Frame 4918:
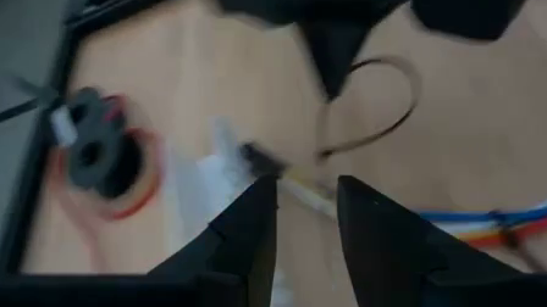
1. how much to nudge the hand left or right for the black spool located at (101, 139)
6.6 inches to the left
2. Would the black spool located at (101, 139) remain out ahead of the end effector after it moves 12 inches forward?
no
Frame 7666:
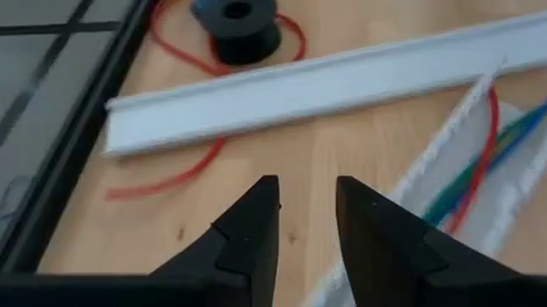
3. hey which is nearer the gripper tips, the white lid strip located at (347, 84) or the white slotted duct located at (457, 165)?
the white slotted duct
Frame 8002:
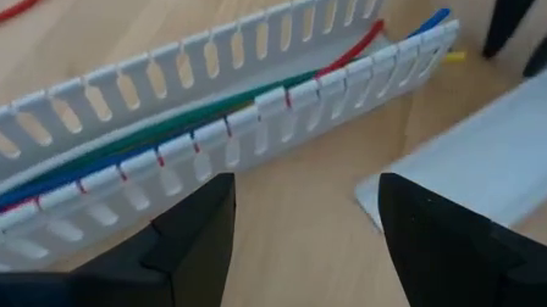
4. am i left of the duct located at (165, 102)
no
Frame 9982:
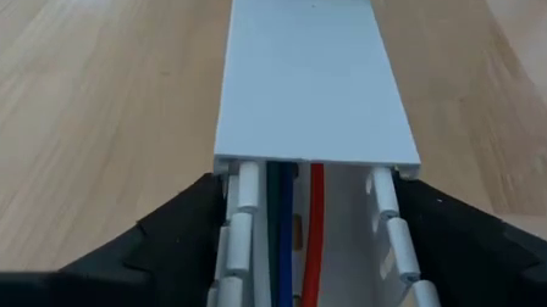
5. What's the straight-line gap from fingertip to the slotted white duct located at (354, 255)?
1.4 inches
